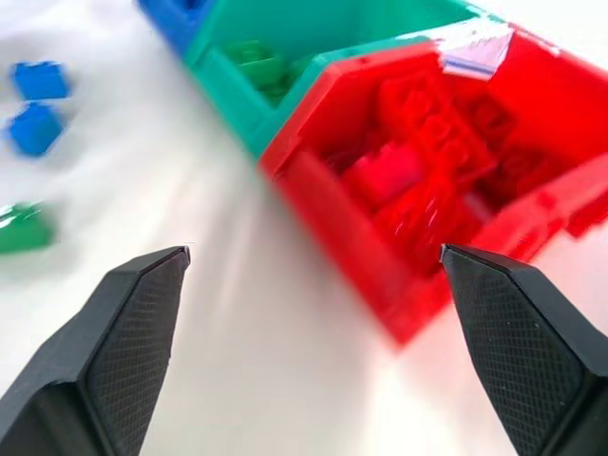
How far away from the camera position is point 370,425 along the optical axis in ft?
0.498

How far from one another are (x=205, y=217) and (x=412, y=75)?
13.9 centimetres

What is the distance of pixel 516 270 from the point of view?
0.076 m

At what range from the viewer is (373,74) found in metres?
0.190

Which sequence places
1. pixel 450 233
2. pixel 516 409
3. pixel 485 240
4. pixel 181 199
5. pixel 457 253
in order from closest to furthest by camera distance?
pixel 516 409 < pixel 457 253 < pixel 485 240 < pixel 450 233 < pixel 181 199

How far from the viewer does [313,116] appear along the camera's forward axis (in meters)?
0.185

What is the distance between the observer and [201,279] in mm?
192

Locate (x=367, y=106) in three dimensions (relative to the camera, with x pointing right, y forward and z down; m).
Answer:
(0.037, 0.203, -0.065)

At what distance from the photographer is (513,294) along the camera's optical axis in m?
0.072

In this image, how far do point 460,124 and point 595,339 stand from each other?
0.526 feet

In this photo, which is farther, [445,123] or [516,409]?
[445,123]

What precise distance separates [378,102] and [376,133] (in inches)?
0.68

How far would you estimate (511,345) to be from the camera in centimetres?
7.2

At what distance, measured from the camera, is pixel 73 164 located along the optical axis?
23.9 centimetres

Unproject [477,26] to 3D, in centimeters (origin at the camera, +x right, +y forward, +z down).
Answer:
(11.4, 23.6, -12.8)

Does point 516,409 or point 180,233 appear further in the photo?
point 180,233

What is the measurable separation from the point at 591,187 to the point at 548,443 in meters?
0.119

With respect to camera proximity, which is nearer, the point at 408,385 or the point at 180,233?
the point at 408,385

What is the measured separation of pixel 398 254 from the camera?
0.513 ft

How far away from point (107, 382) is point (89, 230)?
0.171 m

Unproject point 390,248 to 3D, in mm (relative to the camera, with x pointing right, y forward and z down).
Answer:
(39, 157, 9)

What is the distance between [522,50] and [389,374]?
214 mm

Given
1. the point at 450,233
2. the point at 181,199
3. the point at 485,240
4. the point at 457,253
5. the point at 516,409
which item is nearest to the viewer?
the point at 516,409
